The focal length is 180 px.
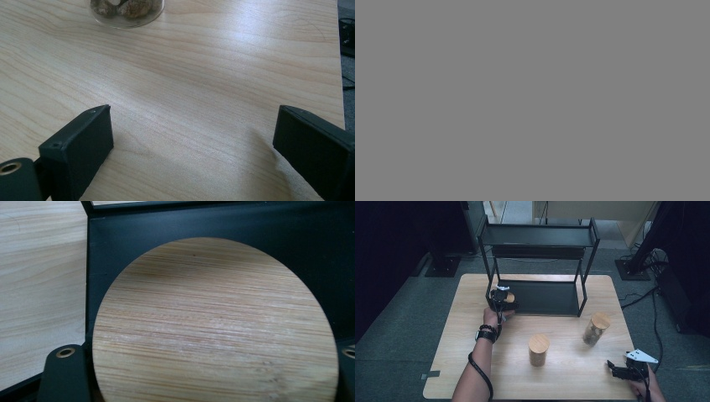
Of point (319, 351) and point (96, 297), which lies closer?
point (319, 351)

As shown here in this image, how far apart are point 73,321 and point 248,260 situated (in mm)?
155

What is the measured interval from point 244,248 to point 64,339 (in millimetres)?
158

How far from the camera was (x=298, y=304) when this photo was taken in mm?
69

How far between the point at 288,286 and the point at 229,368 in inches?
1.58

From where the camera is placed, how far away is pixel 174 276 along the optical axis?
0.07 meters

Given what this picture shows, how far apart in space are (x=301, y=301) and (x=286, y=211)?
0.707ft

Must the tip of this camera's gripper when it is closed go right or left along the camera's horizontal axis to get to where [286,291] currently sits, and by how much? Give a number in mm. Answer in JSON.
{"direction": "right", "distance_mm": 33}

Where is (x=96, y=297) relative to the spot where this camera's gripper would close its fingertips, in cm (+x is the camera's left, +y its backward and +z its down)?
(8.2, -4.8, -1.2)

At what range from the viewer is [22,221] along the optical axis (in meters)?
0.21

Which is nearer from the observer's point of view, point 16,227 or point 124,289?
point 124,289

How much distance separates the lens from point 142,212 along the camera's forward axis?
215mm

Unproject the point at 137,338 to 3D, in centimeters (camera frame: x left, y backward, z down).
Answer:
(1.4, -6.6, 1.3)

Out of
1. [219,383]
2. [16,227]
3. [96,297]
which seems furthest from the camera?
[16,227]

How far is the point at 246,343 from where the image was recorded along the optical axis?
64 millimetres

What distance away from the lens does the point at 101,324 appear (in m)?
0.07

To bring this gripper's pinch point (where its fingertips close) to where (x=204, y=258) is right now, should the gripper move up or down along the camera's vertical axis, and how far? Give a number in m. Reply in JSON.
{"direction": "up", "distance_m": 0.026}

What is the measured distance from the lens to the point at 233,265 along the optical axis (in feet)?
0.25

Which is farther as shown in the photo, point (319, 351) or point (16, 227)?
point (16, 227)

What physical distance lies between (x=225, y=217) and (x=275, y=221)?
0.06 meters

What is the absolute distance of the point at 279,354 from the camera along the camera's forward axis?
2.48 inches

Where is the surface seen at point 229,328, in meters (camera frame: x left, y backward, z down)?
(-0.019, -0.066, 0.010)

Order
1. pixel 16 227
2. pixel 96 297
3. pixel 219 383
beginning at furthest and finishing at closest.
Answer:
pixel 16 227 > pixel 96 297 > pixel 219 383

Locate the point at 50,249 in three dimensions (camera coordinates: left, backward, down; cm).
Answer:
(13.9, -19.7, -5.6)

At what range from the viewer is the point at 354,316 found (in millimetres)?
164

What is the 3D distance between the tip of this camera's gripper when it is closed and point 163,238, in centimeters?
11.6

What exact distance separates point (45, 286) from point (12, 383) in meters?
0.09
